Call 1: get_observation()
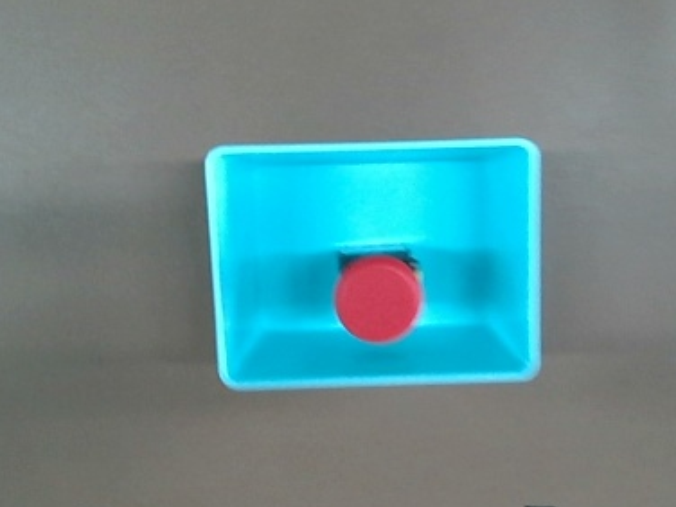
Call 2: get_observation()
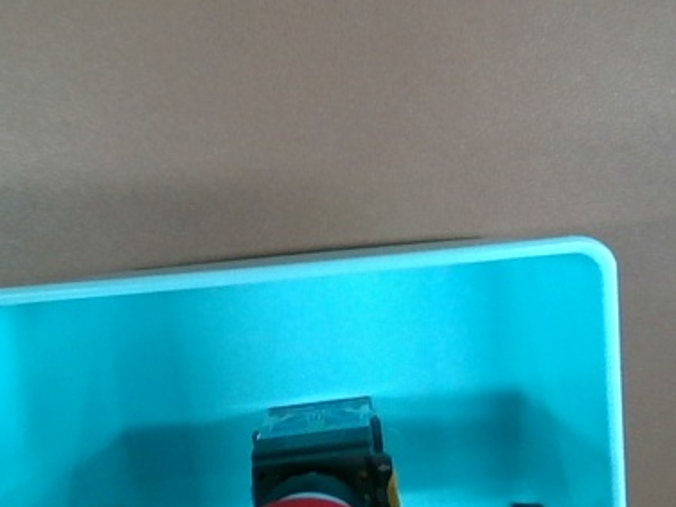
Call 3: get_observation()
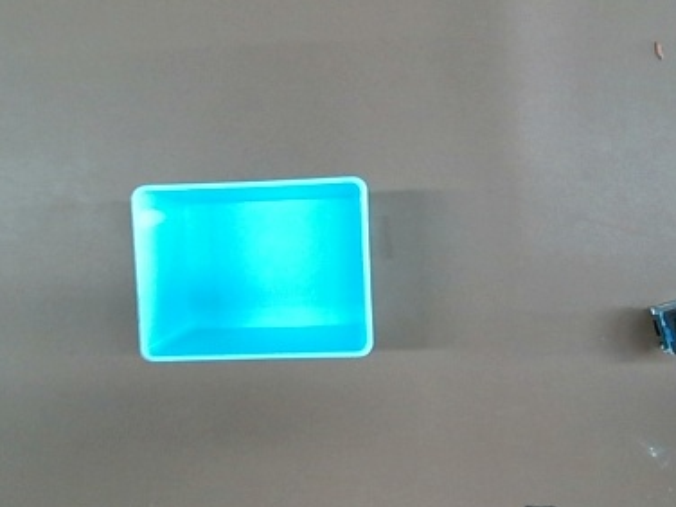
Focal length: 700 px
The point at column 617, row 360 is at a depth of 0.478m.
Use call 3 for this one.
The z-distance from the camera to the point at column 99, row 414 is 0.520m.
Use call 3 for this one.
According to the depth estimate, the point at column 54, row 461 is 0.526m from the camera.
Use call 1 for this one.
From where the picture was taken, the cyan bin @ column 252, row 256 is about 0.376m away.
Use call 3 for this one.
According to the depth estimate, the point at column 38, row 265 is 0.517m from the camera.
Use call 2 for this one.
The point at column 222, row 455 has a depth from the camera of 0.234m.
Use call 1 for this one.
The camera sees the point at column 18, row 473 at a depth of 0.407m.
